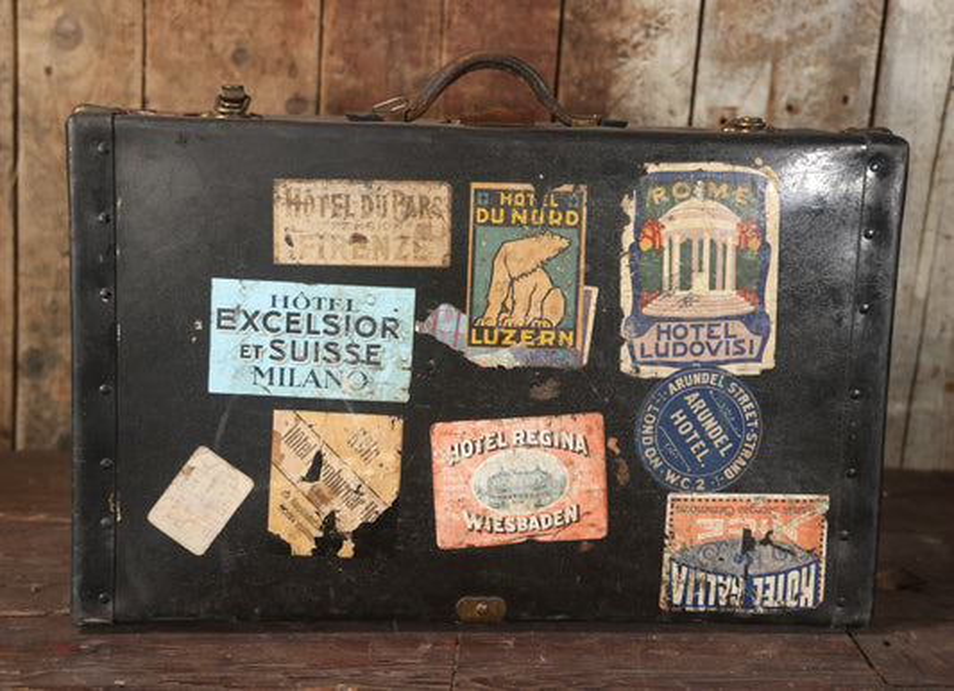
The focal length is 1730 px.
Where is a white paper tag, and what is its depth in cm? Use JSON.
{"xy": [201, 500], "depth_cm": 128.5}
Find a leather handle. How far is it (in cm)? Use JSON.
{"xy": [473, 65], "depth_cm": 132.2}
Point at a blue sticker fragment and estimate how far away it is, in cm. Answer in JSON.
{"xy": [310, 341], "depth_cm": 127.7}
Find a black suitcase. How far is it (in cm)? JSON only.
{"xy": [477, 369], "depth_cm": 128.7}
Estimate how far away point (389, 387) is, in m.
1.28
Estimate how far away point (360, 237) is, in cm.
126.9
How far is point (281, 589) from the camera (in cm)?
130.3
